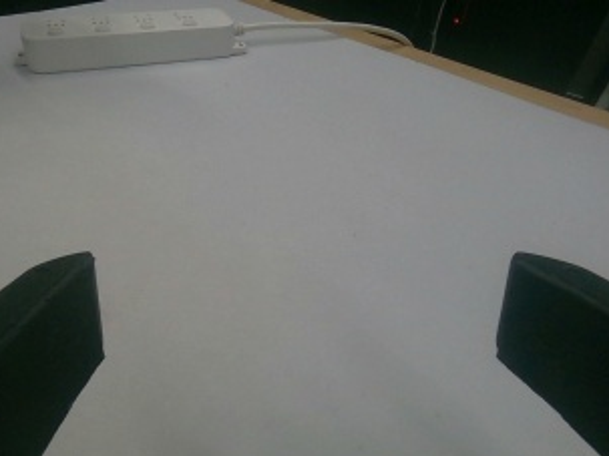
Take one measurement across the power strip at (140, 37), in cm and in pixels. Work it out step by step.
Actual size ≈ 19.8 cm
Edge pixels: (24, 47), (234, 29)
Size in the image = √((234 − 24)² + (47 − 29)²) = 211 px
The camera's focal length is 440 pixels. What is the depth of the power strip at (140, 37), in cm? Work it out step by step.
Depth = focal length × actual size ÷ size in the image = 440 × 19.8 ÷ 211 = 41.3 cm
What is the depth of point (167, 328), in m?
0.196
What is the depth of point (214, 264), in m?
0.228
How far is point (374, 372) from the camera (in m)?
0.185
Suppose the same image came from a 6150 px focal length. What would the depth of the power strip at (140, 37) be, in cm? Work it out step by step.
Depth = focal length × actual size ÷ size in the image = 6150 × 19.8 ÷ 211 = 577.1 cm
